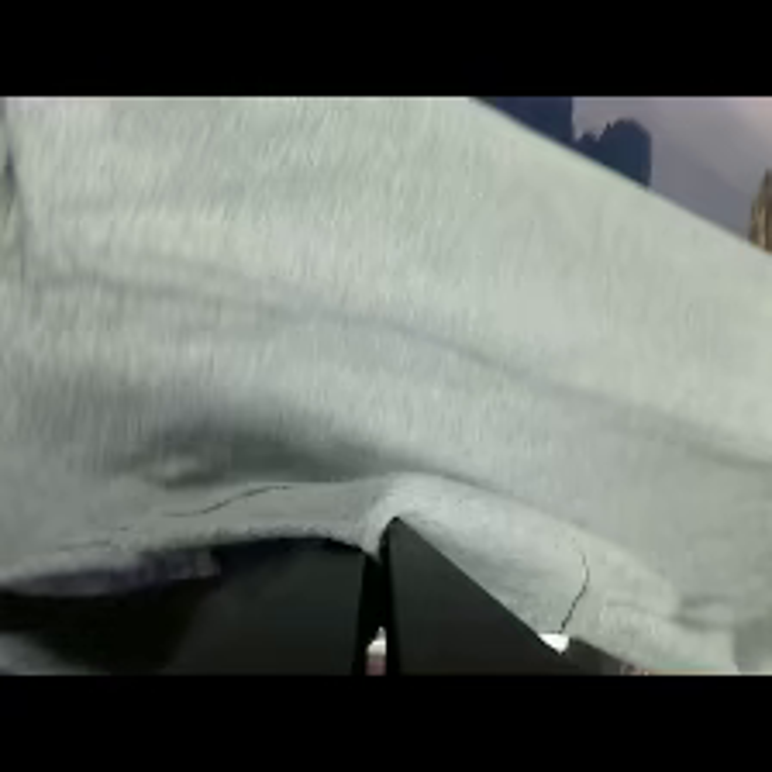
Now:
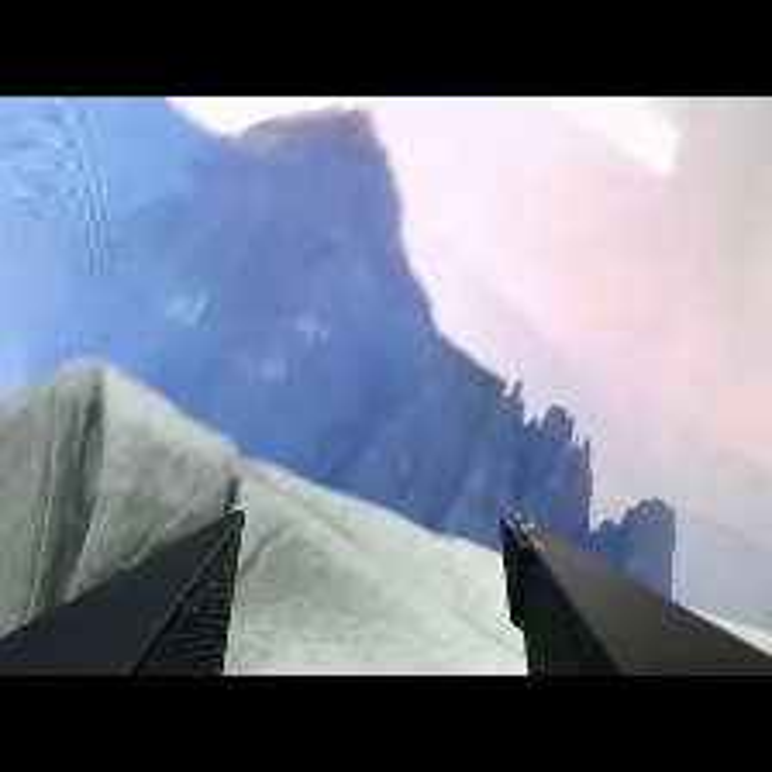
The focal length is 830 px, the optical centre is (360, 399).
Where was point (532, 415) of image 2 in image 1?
out of view
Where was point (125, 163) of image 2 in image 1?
out of view
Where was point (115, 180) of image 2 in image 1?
out of view
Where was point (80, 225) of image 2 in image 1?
out of view
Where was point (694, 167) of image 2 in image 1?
out of view
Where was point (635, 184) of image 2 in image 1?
out of view
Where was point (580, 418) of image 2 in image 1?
out of view
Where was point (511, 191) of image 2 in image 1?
out of view
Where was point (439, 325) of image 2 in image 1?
out of view
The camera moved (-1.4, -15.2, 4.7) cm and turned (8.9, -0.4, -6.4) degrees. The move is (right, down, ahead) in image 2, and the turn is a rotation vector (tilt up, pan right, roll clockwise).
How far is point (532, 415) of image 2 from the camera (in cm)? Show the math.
Same point in image 1: out of view, so can't triangulate
Depth by eye ≈ 41.3 cm
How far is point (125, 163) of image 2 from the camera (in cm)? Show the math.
Same point in image 1: out of view, so can't triangulate
Depth by eye ≈ 29.1 cm
